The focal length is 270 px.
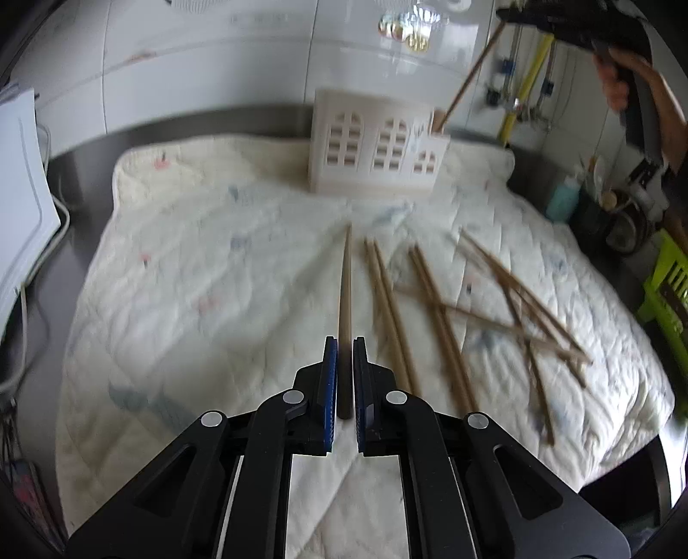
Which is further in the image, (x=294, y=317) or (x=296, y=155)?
(x=296, y=155)

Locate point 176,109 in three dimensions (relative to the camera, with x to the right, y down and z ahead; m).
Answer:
(-0.250, -0.248, 0.271)

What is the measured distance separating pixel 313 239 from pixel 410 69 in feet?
1.151

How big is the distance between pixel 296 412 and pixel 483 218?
0.413 metres

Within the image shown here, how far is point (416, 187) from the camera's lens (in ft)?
1.197

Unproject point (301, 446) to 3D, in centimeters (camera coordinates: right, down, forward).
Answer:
(-1.3, 4.7, 6.3)

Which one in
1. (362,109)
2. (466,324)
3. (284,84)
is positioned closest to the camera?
(466,324)

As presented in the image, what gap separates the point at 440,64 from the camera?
0.336 metres

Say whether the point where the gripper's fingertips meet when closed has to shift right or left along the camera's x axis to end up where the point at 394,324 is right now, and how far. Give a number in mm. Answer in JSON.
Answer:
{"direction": "right", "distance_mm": 37}

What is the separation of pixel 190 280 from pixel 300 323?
0.357ft

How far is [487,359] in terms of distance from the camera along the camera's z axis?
0.188m

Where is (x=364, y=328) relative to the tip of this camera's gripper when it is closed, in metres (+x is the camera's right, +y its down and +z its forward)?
(0.014, 0.003, 0.067)

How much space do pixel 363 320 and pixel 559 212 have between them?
58.7 cm

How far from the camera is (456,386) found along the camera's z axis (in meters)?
0.167

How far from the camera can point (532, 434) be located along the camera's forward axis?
0.454 ft

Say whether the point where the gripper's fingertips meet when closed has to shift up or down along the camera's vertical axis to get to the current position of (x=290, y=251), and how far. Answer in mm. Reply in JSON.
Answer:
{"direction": "up", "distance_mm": 60}

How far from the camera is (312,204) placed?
322mm

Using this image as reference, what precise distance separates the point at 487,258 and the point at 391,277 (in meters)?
0.133

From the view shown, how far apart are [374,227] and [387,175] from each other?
91 millimetres

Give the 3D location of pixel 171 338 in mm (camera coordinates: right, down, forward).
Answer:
(-129, 45, 162)

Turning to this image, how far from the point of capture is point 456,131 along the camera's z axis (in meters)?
0.435

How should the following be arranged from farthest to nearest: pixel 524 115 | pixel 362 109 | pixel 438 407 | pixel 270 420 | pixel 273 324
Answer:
pixel 524 115 → pixel 362 109 → pixel 273 324 → pixel 438 407 → pixel 270 420

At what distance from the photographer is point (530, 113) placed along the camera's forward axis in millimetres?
413

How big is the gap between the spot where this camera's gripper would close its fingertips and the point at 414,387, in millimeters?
67

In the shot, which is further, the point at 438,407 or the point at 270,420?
the point at 438,407

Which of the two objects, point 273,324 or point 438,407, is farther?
point 273,324

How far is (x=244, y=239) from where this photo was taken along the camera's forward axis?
10.04 inches
